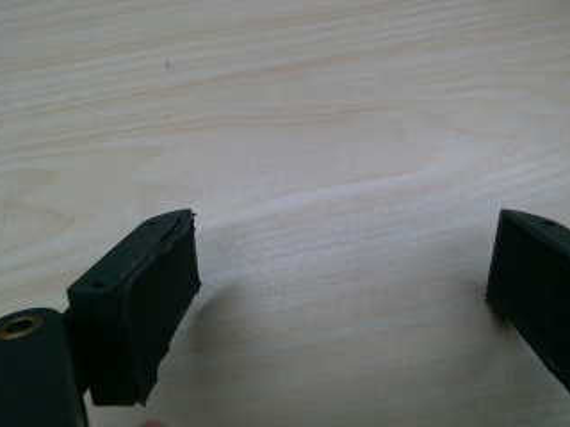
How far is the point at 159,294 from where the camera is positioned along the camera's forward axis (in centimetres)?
7.4

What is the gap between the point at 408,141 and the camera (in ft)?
0.42

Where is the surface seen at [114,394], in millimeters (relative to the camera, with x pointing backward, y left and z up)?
(-68, 29, -31)

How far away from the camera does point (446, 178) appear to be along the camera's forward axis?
0.12 meters

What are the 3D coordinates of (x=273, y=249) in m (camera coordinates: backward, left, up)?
(-0.116, 0.003, -0.011)

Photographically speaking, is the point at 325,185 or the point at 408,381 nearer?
the point at 408,381

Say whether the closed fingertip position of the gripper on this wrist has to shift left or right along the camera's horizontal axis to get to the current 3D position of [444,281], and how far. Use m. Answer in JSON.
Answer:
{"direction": "right", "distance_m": 0.027}

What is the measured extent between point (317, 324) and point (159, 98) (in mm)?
107

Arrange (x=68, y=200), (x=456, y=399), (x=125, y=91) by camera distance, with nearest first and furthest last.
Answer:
(x=456, y=399) < (x=68, y=200) < (x=125, y=91)

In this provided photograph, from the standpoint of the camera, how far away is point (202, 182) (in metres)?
0.13

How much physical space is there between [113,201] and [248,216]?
1.85 inches

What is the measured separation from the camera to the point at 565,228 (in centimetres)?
7.6

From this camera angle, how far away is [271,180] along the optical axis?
0.13 m

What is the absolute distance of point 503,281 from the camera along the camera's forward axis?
8.4cm

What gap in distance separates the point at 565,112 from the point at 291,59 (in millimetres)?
102

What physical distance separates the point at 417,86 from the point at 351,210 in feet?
0.19

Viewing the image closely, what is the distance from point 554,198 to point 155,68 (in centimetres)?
15.4

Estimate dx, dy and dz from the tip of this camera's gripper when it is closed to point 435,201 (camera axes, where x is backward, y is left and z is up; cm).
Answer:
(-0.3, -2.9, 1.1)

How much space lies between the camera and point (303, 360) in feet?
0.33

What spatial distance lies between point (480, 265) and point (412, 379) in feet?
0.12

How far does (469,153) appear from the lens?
4.82 inches

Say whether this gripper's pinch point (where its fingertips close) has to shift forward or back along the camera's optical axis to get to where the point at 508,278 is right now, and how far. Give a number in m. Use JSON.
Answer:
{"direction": "back", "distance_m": 0.030}

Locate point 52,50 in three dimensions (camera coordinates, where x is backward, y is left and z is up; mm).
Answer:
(-178, 103, 72)

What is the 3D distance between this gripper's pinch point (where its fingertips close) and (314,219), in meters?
0.01

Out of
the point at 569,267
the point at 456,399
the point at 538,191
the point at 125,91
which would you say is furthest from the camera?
the point at 125,91

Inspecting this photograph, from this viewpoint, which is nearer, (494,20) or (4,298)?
(4,298)

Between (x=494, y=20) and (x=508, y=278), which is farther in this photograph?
(x=494, y=20)
